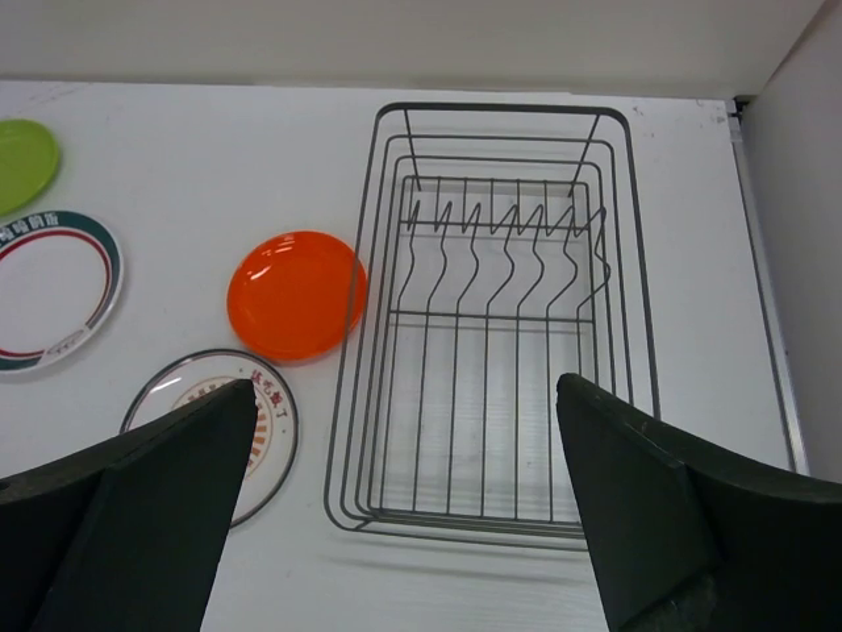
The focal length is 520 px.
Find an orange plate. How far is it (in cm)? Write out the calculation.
Position in the image: (291, 286)
Edge pixels: (228, 296), (365, 296)
Size in pixels = 365 - 228 = 137 px
Physical size: about 14.8 cm
Depth = focal length * physical size / size in pixels = 520 * 14.8 / 137 = 56.2 cm
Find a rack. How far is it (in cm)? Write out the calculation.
Position in the image: (501, 233)
Edge pixels: (364, 310), (651, 335)
Size in pixels = sqrt((651 - 364)^2 + (335 - 310)^2) = 288 px
Physical size: about 30.0 cm
Depth = focal length * physical size / size in pixels = 520 * 30.0 / 288 = 54.2 cm
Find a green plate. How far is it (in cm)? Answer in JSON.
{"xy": [30, 152], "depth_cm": 66.0}
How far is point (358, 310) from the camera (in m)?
0.55
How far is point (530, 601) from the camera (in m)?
0.45
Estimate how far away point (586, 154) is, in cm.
62.2
